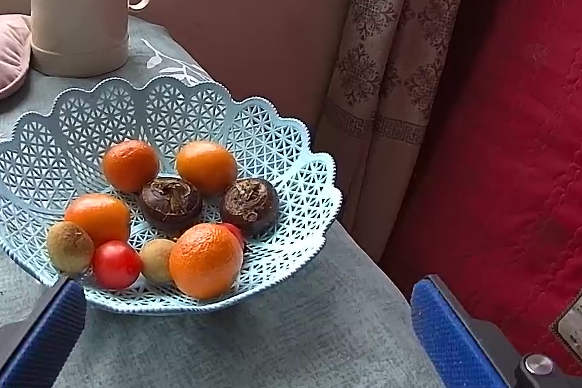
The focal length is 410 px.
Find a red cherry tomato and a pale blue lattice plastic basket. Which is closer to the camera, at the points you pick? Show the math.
Red cherry tomato: at (115, 263), depth ≈ 20.5 cm
Pale blue lattice plastic basket: at (49, 161), depth ≈ 26.6 cm
Depths: 20.5 < 26.6
Closer to the camera: red cherry tomato
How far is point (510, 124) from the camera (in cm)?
78.6
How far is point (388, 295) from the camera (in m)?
0.246
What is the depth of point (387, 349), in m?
0.204
